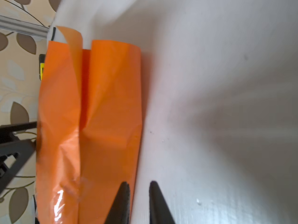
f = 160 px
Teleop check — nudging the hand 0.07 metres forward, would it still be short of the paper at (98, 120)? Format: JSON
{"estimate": false}
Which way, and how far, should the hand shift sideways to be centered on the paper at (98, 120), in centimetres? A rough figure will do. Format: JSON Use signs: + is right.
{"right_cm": -3}
